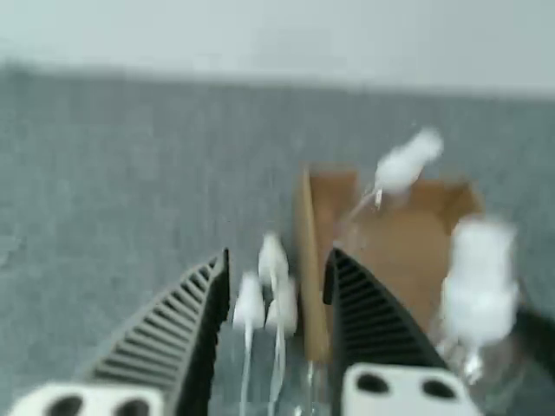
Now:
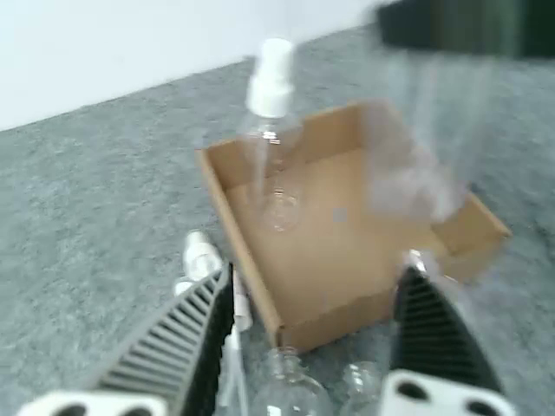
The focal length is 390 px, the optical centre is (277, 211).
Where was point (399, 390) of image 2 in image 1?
on the gripper
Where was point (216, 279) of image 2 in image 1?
on the gripper
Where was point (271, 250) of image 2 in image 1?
hidden
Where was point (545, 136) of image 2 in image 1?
out of view
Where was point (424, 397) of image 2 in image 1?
on the gripper
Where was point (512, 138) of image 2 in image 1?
out of view
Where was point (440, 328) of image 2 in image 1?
on the gripper
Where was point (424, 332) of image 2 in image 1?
on the gripper
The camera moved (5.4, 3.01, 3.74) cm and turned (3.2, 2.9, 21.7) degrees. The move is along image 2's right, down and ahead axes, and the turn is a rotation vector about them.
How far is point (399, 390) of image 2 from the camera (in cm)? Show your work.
Match in image 1: it moves with the camera, so can't triangulate
Depth by eye ≈ 7.3 cm
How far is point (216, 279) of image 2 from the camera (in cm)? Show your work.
Match in image 1: it moves with the camera, so can't triangulate
Depth by eye ≈ 11.7 cm
